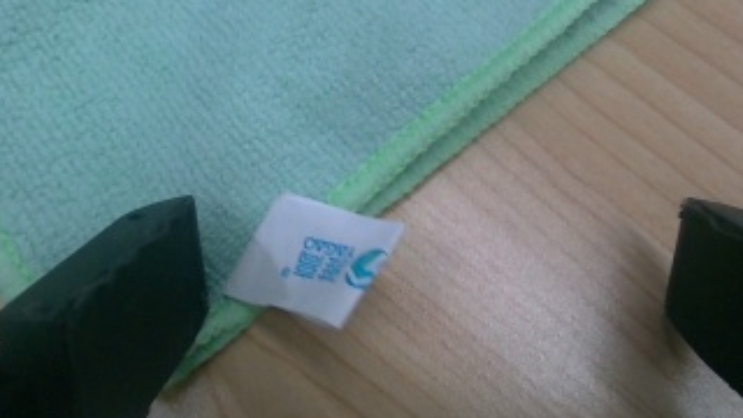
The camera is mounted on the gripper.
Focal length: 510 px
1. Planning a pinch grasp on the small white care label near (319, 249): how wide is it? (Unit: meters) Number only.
0.025
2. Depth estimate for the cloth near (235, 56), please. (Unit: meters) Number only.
0.120
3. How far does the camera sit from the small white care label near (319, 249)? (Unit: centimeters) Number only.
10.0
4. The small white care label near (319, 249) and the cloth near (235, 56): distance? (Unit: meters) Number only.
0.053
